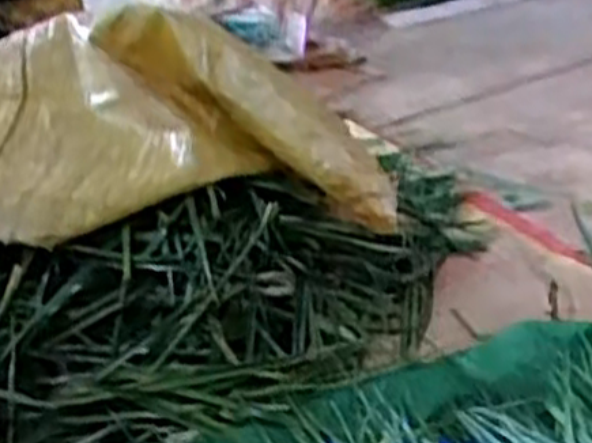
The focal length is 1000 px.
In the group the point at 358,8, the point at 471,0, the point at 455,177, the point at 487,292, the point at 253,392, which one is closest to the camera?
the point at 253,392

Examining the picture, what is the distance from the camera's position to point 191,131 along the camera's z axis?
106.9cm

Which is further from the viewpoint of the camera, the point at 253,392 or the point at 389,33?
the point at 389,33

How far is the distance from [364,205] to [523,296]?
25.4 cm

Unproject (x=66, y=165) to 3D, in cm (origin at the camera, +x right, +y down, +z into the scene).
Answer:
(-24.1, -5.9, 106.4)

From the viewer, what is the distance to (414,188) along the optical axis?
1.352 metres

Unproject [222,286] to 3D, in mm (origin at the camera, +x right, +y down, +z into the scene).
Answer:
(-76, 67, 1036)

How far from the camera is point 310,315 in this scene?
107.0cm

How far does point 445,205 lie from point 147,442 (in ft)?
1.885

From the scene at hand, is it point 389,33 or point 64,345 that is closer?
point 64,345

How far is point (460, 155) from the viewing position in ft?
5.010

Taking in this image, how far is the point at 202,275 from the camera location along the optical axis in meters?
1.037

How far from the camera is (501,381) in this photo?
1.002 m

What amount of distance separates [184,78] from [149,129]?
0.238 ft

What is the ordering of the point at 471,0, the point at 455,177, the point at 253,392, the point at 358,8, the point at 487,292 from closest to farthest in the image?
the point at 253,392, the point at 487,292, the point at 455,177, the point at 471,0, the point at 358,8

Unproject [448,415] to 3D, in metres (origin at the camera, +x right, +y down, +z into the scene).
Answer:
(0.146, 0.185, 0.952)

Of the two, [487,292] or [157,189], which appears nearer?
[157,189]

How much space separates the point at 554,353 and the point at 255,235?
333mm

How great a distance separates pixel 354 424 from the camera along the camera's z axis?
930mm

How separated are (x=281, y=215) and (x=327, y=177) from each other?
6.4 cm

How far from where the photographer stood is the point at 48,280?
1.034 metres

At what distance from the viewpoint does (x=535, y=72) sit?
1.847 meters

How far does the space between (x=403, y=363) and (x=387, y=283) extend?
0.368 ft
